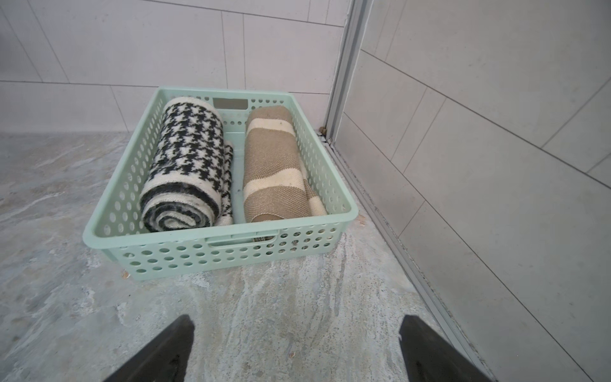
The black-and-white houndstooth rolled scarf at (185,158) and point (279,348) are 9 inches apart.
From where the picture was taken, point (279,348) is about 8 inches away.
Looking through the camera, the black-and-white houndstooth rolled scarf at (185,158) is about 11 inches away.
In the real scene, point (330,311) and point (217,283) are separated by 5 inches, point to point.
From the look of it, the shallow mint-green perforated plastic basket at (231,251) is 9 inches from the camera.
